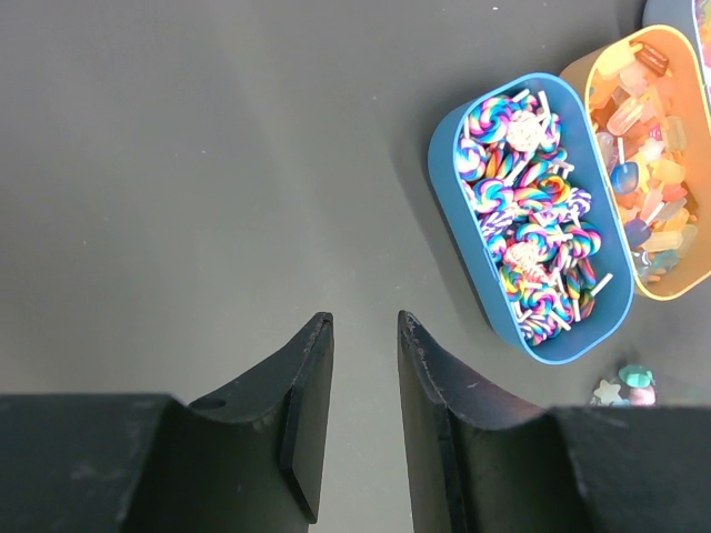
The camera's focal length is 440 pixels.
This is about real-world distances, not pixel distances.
How far apart, point to point, are point (404, 63) and point (420, 120)?
Answer:
Point (404, 63) and point (420, 120) sit about 0.037 m from each other.
depth of point (404, 63)
Answer:
Point (404, 63) sits 0.279 m from the camera.
Work out how far point (540, 205) is from point (190, 327).
Answer:
Point (540, 205) and point (190, 327) are 0.236 m apart.
I'm wondering how far point (510, 68) is from point (490, 384).
Answer:
The distance of point (490, 384) from point (510, 68) is about 0.283 m.
What distance is point (190, 327) from the camera at?
Answer:
The distance between the lens and point (190, 327) is 0.263 m.
Estimate how far from the lens point (540, 205) is.
Answer:
The depth of point (540, 205) is 0.286 m.
Along the viewing direction, how far away is point (510, 68)?
Answer:
The photo places point (510, 68) at a depth of 0.303 m.
